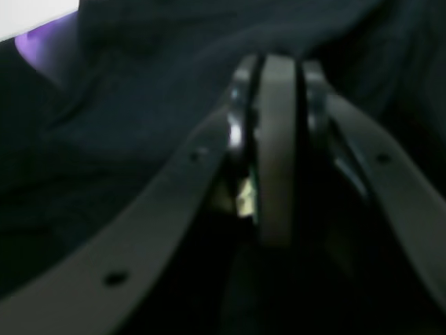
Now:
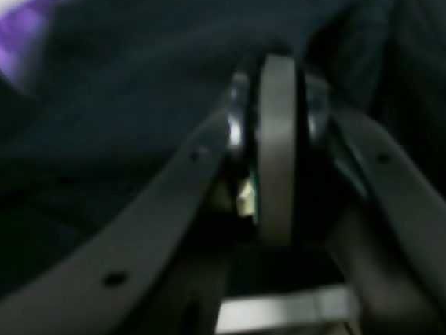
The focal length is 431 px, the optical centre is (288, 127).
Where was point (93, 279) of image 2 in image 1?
on the gripper
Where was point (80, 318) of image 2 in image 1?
on the gripper
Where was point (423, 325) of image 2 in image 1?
on the gripper
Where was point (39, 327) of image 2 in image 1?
on the gripper
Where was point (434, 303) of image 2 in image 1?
on the gripper
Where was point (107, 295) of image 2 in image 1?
on the gripper
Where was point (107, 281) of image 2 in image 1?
on the gripper
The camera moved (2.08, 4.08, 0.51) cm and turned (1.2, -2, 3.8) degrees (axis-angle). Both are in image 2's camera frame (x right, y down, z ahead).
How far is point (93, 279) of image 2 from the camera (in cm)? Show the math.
Match in image 1: it moves with the camera, so can't triangulate
Depth ≈ 5.7 cm
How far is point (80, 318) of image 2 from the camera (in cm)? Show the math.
Match in image 1: it moves with the camera, so can't triangulate
Depth ≈ 5.0 cm
